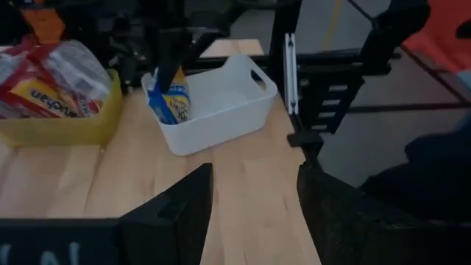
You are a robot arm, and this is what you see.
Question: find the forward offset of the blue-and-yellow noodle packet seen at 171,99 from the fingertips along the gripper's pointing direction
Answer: about 25.3 cm

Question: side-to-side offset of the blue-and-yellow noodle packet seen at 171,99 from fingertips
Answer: left 10.9 cm

